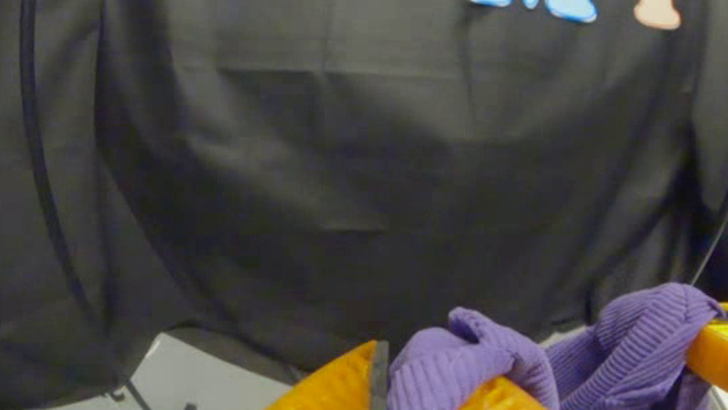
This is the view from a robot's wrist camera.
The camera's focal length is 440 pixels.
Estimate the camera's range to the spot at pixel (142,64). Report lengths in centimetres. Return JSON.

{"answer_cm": 83.6}

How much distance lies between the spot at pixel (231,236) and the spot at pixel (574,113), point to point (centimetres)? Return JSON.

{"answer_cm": 80.6}

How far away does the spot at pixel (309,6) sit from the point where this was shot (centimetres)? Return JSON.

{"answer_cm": 77.4}

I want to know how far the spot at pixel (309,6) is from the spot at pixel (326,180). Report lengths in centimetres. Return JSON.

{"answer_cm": 40.8}

